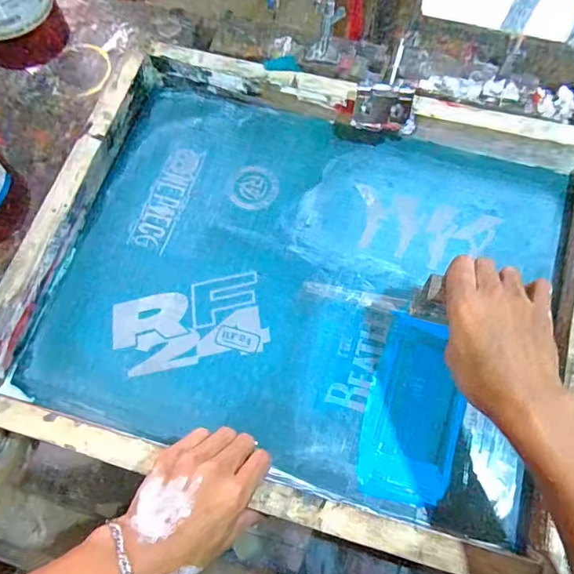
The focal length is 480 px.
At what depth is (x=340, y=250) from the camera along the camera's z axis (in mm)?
513

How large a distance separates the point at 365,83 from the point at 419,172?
0.11 m

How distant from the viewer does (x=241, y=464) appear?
1.147 feet

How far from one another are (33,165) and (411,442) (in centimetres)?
52.4

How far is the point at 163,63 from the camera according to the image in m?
0.60

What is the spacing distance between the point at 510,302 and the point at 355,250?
0.19 metres

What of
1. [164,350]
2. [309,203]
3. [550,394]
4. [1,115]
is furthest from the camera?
[1,115]

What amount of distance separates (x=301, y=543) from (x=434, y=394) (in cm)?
18.0

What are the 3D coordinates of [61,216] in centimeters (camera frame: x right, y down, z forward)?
(-22.9, -6.8, 50.6)

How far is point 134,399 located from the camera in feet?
1.51

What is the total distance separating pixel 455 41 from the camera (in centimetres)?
77.4

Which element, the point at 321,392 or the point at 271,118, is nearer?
the point at 321,392

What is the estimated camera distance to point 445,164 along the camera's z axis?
547mm

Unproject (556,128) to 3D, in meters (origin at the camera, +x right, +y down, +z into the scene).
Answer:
(0.283, -0.163, 0.519)

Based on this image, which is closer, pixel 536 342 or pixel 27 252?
pixel 536 342

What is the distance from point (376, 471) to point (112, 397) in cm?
25.8

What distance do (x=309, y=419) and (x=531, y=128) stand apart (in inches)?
15.06

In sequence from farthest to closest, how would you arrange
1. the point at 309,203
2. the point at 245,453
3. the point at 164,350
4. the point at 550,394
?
the point at 309,203
the point at 164,350
the point at 245,453
the point at 550,394

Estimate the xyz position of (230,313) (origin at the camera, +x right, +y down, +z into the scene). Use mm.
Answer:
(-56, 29, 491)

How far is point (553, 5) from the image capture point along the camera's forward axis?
1.26 m

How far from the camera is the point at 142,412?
453mm

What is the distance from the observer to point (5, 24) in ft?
1.92

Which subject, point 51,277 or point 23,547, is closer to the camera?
point 23,547
